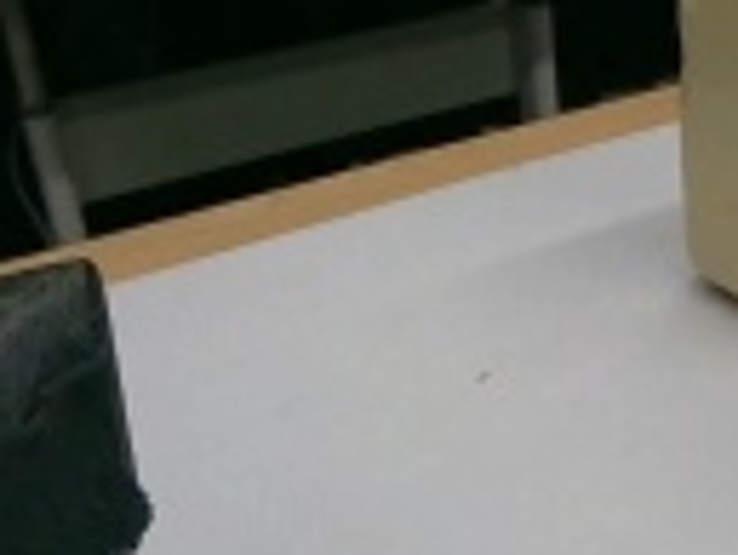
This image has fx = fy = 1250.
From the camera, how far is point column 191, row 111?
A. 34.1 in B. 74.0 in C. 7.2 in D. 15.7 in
B. 74.0 in
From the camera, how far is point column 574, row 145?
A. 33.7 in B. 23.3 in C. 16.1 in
B. 23.3 in
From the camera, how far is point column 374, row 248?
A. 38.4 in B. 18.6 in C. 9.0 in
B. 18.6 in
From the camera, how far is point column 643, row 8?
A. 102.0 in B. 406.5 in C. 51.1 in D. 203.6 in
A. 102.0 in
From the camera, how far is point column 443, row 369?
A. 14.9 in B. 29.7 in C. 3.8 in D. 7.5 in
A. 14.9 in
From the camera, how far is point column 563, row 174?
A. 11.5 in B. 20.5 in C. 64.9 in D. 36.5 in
B. 20.5 in
